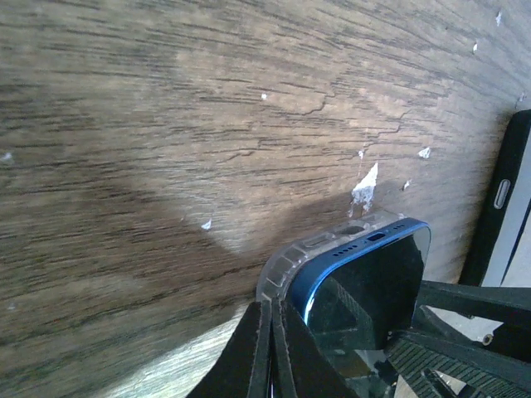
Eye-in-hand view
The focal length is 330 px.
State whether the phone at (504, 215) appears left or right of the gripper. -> That's right.
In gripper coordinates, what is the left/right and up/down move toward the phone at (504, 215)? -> It's 6.0 inches right and 1.0 inches down.
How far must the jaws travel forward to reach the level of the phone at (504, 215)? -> Roughly 4.5 inches.
